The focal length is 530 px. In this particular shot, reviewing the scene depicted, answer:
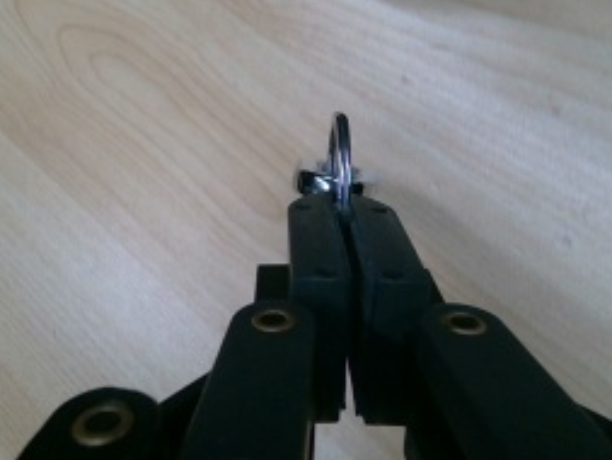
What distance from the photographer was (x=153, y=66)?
197 mm

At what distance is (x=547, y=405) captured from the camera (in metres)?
0.059

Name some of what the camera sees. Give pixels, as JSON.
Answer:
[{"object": "small metal key ring", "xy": [339, 161]}]

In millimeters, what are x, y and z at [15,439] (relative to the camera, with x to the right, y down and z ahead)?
(-100, 72, 178)

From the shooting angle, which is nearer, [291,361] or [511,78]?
[291,361]

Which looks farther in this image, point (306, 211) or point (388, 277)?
point (306, 211)

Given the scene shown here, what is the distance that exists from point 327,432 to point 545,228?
0.292 ft

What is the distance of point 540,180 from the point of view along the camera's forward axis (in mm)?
161

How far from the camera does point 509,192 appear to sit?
0.162 meters

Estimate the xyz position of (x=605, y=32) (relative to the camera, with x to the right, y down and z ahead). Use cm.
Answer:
(9.4, -6.2, 16.5)

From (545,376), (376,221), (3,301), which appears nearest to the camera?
(545,376)

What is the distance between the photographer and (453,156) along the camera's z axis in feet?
0.549

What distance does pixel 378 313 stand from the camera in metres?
0.080

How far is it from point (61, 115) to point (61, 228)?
0.150 feet

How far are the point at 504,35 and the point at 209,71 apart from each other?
0.337ft

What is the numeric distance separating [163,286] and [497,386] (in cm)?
13.6

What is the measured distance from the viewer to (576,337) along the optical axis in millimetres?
151

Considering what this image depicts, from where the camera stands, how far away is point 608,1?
16.7cm
